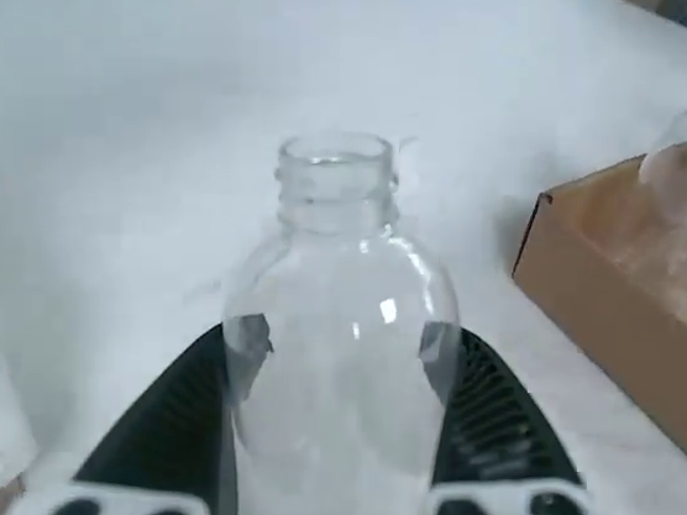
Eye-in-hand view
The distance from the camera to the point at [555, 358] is 214 millimeters.
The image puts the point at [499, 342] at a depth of 218 millimeters.
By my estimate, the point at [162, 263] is 237 millimeters from the camera.
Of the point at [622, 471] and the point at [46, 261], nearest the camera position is the point at [622, 471].
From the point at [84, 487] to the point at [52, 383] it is 141 millimeters.
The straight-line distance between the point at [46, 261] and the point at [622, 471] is 234 millimeters.
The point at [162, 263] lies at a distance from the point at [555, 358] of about 164 millimeters.
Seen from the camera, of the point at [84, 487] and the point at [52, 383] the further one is the point at [52, 383].
